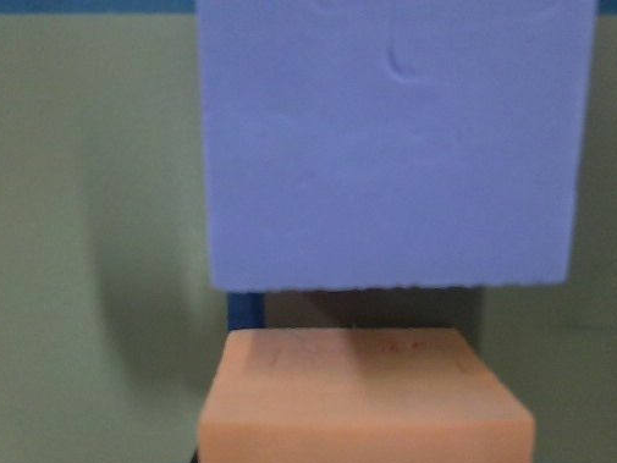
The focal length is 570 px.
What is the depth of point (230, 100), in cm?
8.7
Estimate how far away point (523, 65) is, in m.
0.086
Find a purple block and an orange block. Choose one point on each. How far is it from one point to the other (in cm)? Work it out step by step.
Purple block: at (396, 139), depth ≈ 8.9 cm
Orange block: at (367, 452), depth ≈ 10.5 cm
Offset across the image ≈ 5.4 cm
Depth offset = 10.5 − 8.9 = 1.6 cm
Straight-line distance = √(offset across the image² + depth offset²) = √(5.4² + 1.6²) = 5.6 cm
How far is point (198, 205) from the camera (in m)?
0.150
